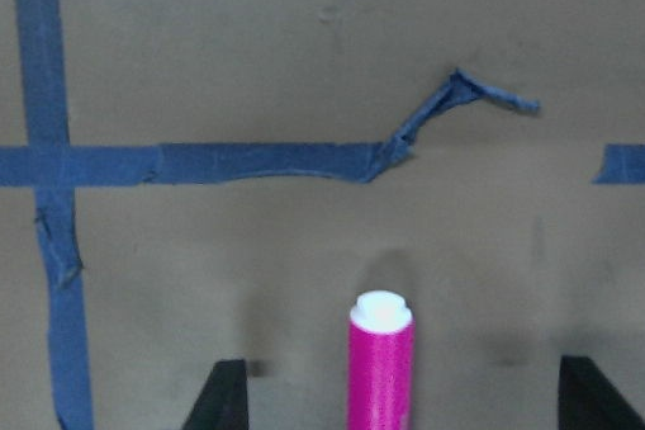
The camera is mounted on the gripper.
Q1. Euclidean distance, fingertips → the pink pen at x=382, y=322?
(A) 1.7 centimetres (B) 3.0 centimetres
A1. (B)

